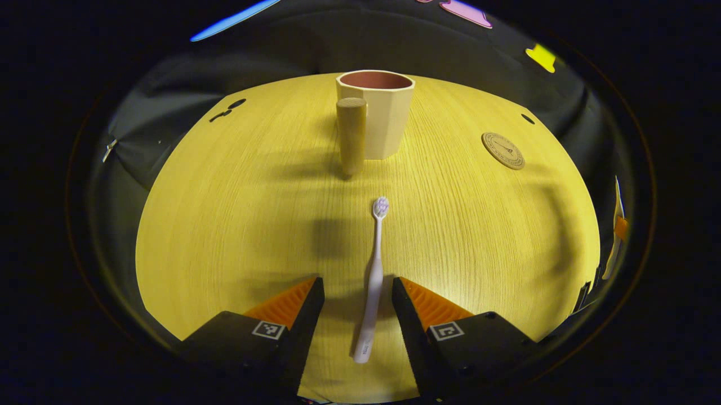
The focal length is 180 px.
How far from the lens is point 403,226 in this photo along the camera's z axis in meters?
0.163

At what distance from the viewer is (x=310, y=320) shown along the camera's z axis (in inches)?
3.68

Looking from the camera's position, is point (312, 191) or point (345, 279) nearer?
point (345, 279)

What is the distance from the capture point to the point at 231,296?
0.407 ft

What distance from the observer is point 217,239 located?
0.497 ft

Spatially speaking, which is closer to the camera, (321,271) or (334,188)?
(321,271)

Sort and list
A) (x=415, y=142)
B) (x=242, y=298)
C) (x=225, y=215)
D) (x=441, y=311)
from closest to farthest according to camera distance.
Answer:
(x=441, y=311)
(x=242, y=298)
(x=225, y=215)
(x=415, y=142)

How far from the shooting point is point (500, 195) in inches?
7.04

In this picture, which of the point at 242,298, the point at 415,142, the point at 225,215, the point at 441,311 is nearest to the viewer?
the point at 441,311

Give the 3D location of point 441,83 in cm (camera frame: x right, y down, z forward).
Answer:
(22.6, -38.7, 34.5)

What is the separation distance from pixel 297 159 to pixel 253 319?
0.192 meters

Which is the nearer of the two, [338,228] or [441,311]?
[441,311]

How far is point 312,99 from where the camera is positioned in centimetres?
27.8

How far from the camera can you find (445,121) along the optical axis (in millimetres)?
246

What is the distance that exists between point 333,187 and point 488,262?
185mm

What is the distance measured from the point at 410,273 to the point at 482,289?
8.2 cm

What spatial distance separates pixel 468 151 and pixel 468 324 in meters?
0.241

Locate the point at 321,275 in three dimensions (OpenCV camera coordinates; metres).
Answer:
(-0.033, 0.066, 0.141)

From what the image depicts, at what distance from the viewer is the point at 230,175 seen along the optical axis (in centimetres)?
19.4

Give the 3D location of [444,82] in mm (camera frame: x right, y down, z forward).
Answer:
(243, -406, 353)

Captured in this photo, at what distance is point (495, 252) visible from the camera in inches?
5.75

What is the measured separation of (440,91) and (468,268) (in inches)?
16.86

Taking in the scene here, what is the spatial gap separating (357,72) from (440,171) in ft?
0.532
